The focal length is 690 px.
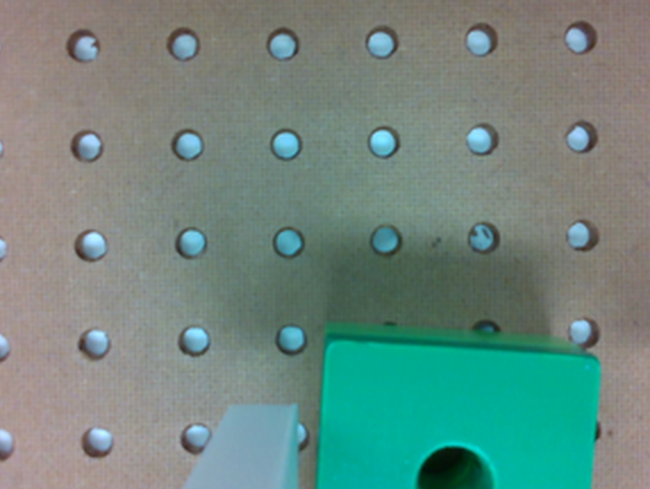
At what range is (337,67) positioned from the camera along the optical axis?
7.03 inches

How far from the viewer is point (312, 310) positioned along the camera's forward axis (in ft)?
0.59

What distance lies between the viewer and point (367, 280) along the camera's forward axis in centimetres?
18.0

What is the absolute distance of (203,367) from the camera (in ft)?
0.59

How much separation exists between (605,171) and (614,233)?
0.053 ft

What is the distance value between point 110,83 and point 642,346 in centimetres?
15.2

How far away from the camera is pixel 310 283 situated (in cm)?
18.0

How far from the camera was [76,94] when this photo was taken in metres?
0.18

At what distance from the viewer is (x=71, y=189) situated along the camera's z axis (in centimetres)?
17.9

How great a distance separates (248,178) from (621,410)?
114mm

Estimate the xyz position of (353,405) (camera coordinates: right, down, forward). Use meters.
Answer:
(0.006, 0.035, 0.150)

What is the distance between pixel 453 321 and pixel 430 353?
0.03 m

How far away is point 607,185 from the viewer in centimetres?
18.0

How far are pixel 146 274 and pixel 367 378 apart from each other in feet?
0.22

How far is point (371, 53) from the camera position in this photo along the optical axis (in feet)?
0.59

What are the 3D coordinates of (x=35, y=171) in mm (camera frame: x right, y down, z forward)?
(-74, -18, 179)

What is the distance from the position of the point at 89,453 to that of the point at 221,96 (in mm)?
98

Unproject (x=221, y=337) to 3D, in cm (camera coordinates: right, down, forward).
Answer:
(-2.7, 2.4, 18.1)
